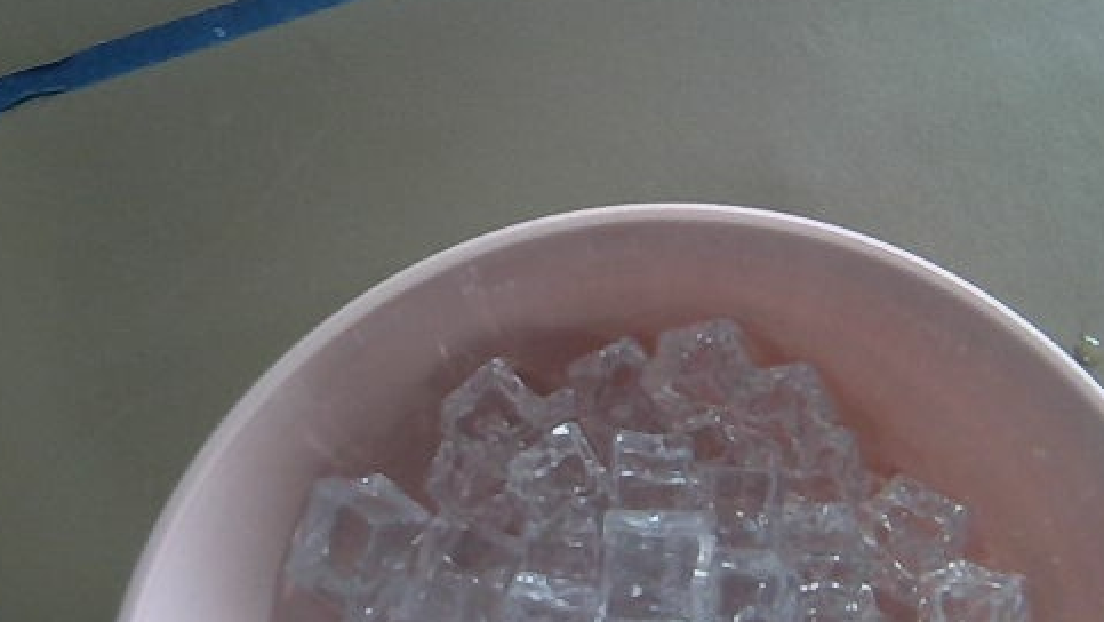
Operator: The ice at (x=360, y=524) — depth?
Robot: I'd say 9.5 in.
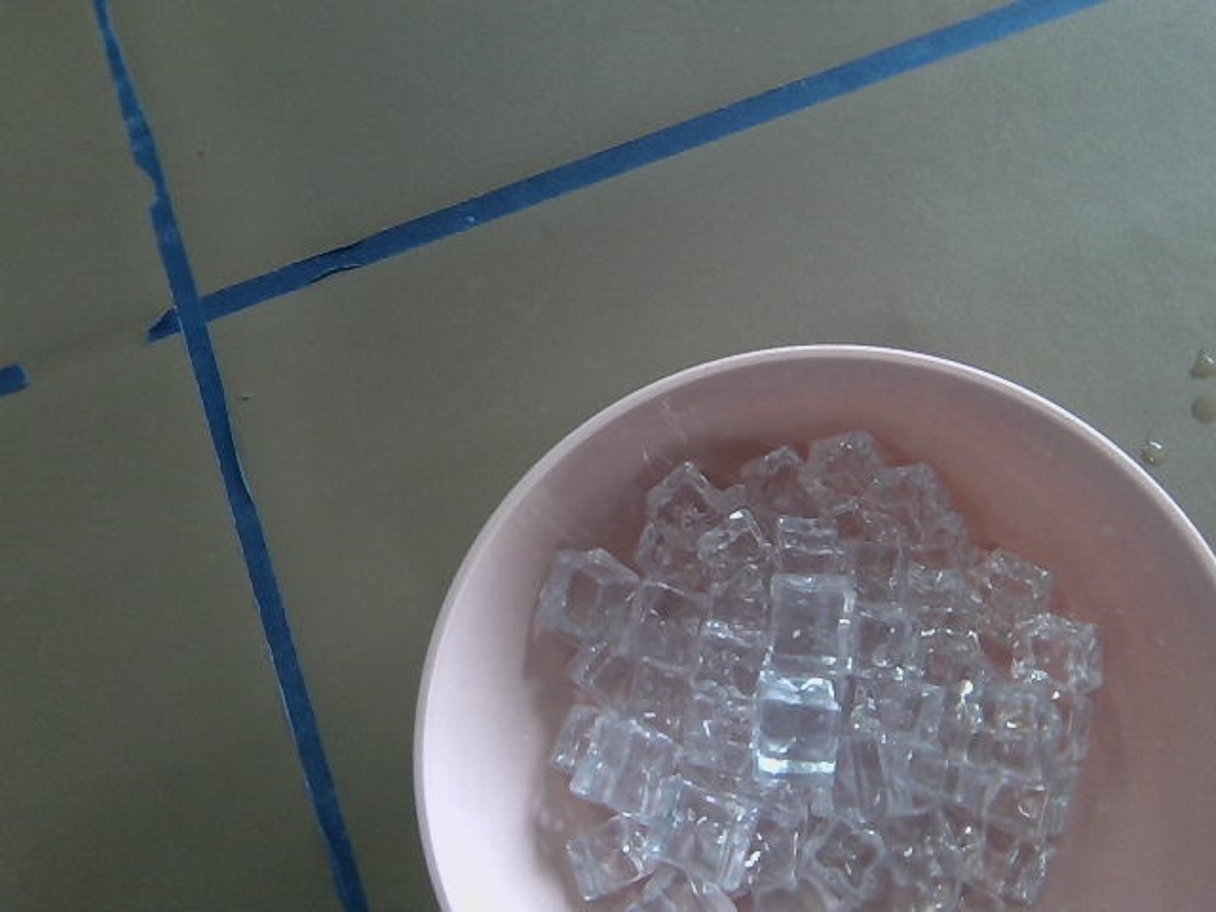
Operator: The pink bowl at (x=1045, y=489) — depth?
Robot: I'd say 9.1 in.
